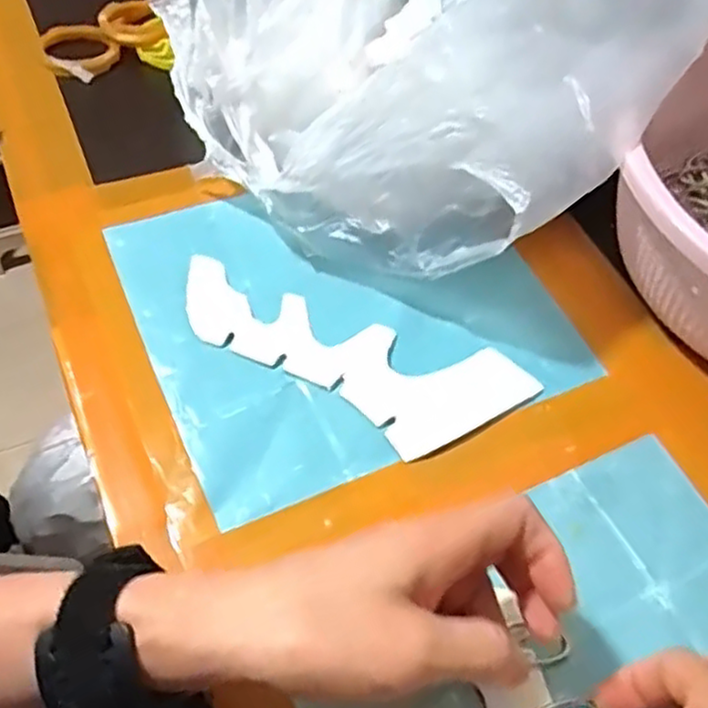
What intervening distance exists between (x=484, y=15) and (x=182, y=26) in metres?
0.248

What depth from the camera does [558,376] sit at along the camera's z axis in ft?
1.392

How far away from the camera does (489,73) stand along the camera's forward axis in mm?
361

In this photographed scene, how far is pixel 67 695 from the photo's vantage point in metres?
0.233

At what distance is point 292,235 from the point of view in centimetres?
44.9

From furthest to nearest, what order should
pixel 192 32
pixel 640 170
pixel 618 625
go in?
pixel 192 32 > pixel 640 170 > pixel 618 625

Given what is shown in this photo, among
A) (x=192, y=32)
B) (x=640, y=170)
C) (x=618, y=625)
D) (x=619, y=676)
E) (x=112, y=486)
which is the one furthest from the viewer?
(x=192, y=32)

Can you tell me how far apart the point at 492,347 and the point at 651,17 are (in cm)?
22.5

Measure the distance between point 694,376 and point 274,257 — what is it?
27.1cm

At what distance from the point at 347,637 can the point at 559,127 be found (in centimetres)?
27.9

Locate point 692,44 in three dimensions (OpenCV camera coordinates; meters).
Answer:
(0.206, -0.188, 0.441)

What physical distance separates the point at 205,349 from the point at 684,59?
13.09 inches

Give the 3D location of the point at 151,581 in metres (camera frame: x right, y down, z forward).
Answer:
(-0.071, 0.079, 0.249)

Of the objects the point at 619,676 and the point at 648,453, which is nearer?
the point at 619,676

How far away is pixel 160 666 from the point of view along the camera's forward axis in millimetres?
233

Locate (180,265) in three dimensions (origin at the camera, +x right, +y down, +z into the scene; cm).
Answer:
(-10.8, -5.5, 44.5)

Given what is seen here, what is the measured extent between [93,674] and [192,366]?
0.202 metres

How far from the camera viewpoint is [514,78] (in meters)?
0.367

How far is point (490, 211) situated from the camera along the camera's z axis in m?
0.403

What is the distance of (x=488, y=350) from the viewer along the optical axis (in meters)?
0.418

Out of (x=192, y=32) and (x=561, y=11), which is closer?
(x=561, y=11)

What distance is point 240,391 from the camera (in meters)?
0.402
